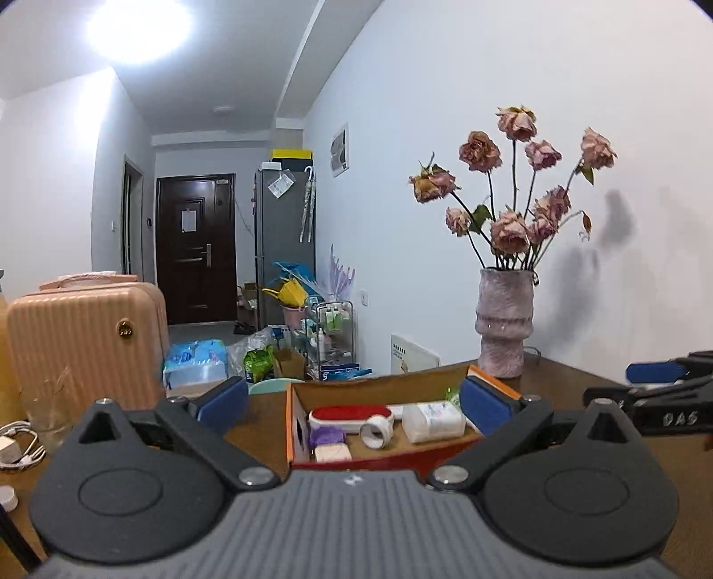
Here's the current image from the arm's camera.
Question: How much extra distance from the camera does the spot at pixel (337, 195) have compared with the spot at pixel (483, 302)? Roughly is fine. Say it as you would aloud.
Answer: One hundred seventy-five centimetres.

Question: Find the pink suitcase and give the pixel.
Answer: (84, 339)

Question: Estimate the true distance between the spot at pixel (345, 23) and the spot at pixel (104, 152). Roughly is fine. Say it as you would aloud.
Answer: Two hundred twenty-two centimetres.

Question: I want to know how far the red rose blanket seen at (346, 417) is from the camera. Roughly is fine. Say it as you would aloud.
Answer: Not visible.

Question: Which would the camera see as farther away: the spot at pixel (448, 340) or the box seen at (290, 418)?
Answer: The spot at pixel (448, 340).

